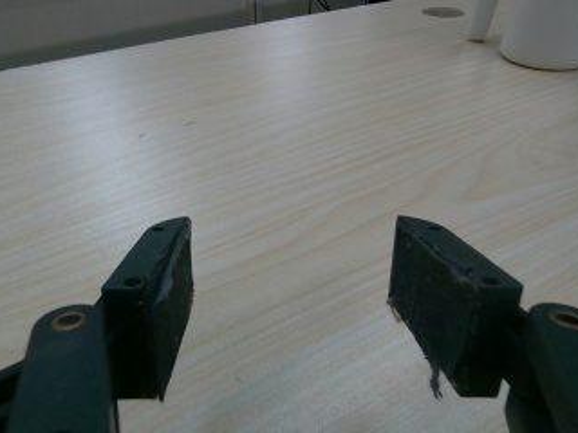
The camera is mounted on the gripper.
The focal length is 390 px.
Along the camera's optical axis, how much farther is the spot at pixel (22,255) than the spot at pixel (118,280)? Tell me briefly.
About 9.7 centimetres further away.

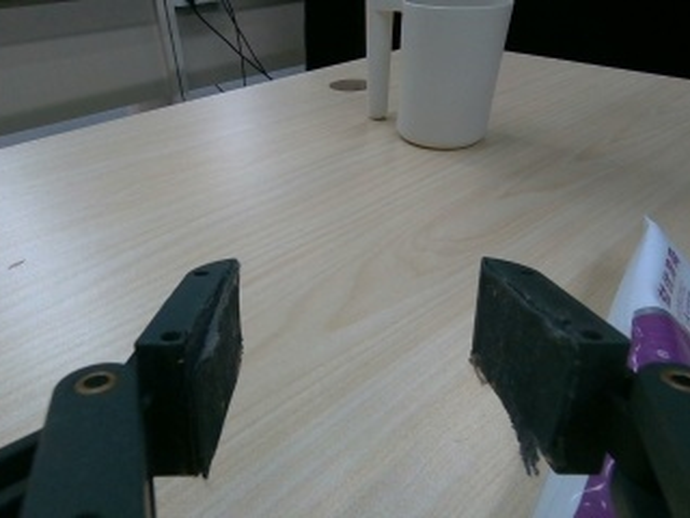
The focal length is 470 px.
Along the camera's optical axis, how much farther is the spot at pixel (384,199) than the spot at pixel (410,419)? Tell me briefly.
About 13.1 centimetres further away.

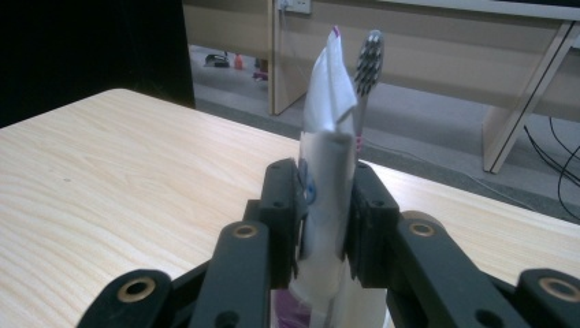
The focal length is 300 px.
Along the camera's optical axis, how much farther is the spot at pixel (311,207) than the spot at pixel (227,274)? Tell me briefly.
About 2.1 centimetres further away.

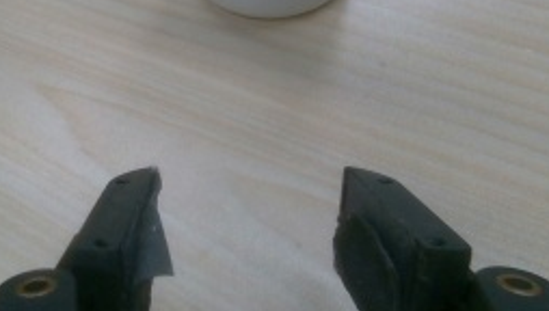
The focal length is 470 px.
Along the camera's optical axis, how much farther is the spot at pixel (426,85) than the spot at pixel (336,247)? Tell me briefly.
About 6.8 centimetres further away.

